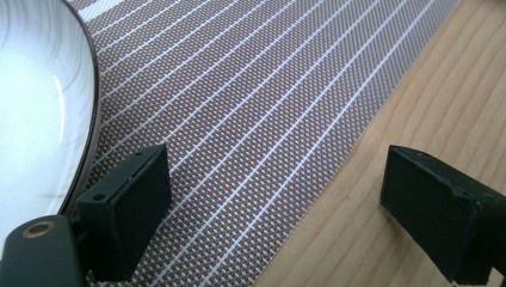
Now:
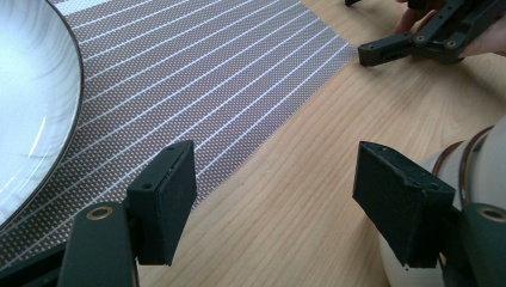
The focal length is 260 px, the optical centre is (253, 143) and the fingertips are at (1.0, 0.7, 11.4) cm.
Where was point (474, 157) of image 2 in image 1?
out of view
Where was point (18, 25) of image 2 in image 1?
[36, 37]
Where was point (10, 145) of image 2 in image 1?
[27, 185]
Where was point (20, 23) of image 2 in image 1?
[37, 34]
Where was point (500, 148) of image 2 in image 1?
out of view
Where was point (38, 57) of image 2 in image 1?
[56, 74]
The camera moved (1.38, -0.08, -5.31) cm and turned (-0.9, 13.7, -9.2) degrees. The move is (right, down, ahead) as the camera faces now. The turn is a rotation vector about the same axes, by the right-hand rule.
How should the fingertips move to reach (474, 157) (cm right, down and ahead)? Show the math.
In image 1: out of view, so can't triangulate
Estimated depth ≈ 10.3 cm
Right of the camera ≈ 8.9 cm
Down from the camera ≈ 0.6 cm
From the fingertips = (right, down, depth) - fingertips = (8.9, 0.6, 10.3) - (1.0, 0.7, 11.4) = (7.9, -0.1, -1.1) cm
Between the fingers? no
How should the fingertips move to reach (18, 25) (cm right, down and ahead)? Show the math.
In image 1: (36, 37)
Lens distortion: small
With the camera's turn undone = (36, 37) rotated by (0.9, -13.7, 9.2) degrees = (-72, -47)
Disparity in x = -72 - 18 = -90 px
Pixels from centre = -72 - 253 = -325 px
Depth = (focal length × move right - pixels from centre × move ahead) / disparity = (260 × 1.38 - (-325) × (-5.31)) / (-90) = (358.8 - 1725.75) / (-90) = -1366.95 / (-90) = 15.2 cm
Right of the camera = (x - centre x) × depth / focal length = (18 - 253) × 15.2 / 260 = -13.7 cm
Down from the camera = (y - centre y) × depth / focal length = (25 - 143) × 15.2 / 260 = -6.9 cm
From the fingertips = (right, down, depth) - fingertips = (-13.7, -6.9, 15.2) - (1.0, 0.7, 11.4) = (-14.7, -7.6, 3.8) cm
Between the fingers? no
